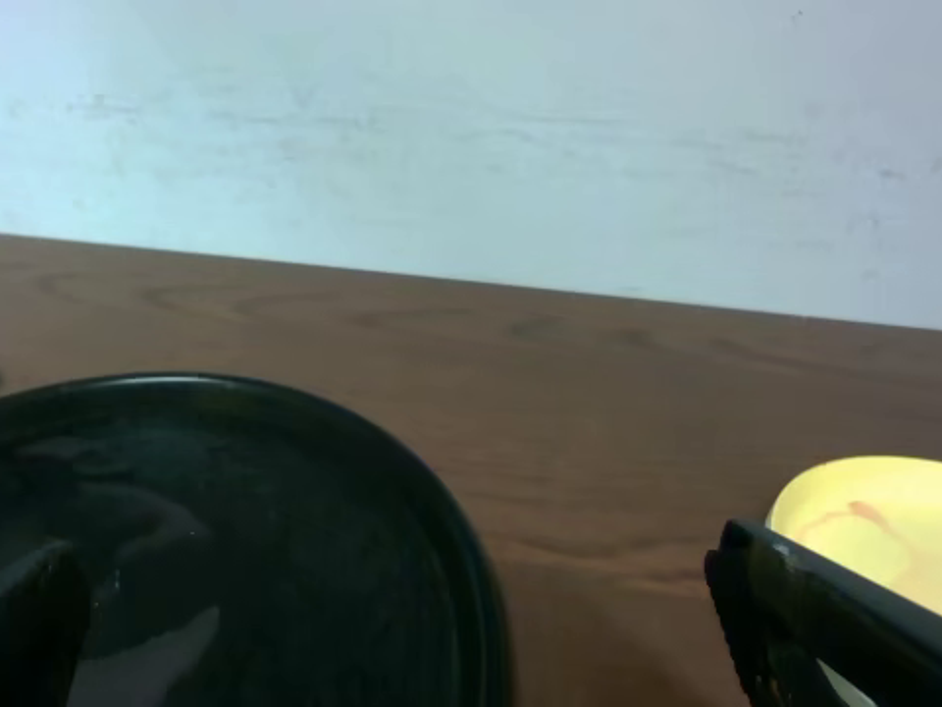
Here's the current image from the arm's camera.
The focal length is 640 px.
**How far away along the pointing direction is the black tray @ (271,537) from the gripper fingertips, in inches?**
About 7 inches, forward only.

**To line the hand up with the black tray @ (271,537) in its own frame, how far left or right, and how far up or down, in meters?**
Move the gripper 0.06 meters left and 0.14 meters down.

